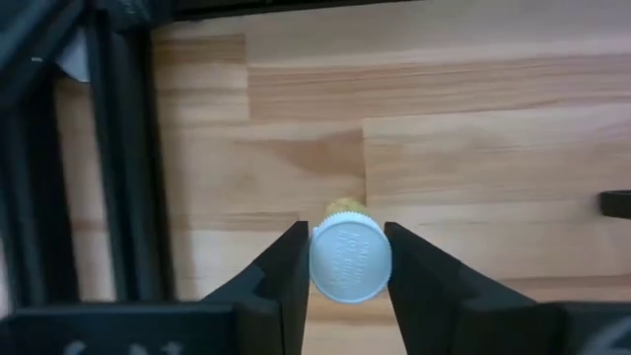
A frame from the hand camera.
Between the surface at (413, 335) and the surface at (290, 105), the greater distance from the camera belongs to the surface at (290, 105).
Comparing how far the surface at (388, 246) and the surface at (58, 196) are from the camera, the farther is the surface at (58, 196).
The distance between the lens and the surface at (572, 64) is 14.5 centimetres.
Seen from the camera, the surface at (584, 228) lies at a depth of 15.2 centimetres.
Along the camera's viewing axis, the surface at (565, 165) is 14.9 centimetres out.
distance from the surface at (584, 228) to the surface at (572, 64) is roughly 7.7 centimetres
